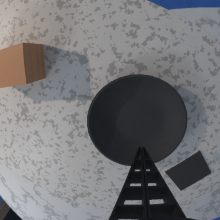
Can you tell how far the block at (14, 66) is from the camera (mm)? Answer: About 172 mm.
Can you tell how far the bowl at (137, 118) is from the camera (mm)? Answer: About 229 mm.
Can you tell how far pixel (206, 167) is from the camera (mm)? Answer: About 249 mm.
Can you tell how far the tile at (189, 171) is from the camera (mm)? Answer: About 255 mm.
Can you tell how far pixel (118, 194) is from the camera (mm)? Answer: About 297 mm.
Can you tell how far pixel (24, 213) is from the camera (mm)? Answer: About 407 mm.
